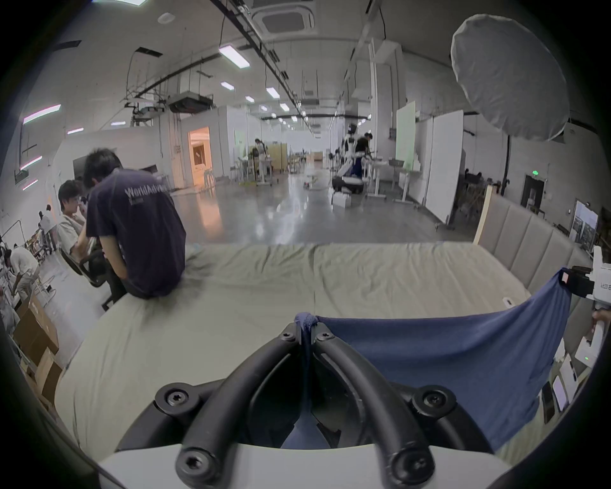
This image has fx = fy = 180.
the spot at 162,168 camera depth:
508 centimeters.
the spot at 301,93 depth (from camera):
555 centimeters.
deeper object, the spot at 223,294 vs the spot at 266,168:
The spot at 266,168.
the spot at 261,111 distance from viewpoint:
584 centimeters.
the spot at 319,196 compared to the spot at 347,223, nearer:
The spot at 347,223.
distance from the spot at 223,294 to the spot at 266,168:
586 centimeters.
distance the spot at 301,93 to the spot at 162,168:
617 centimeters.
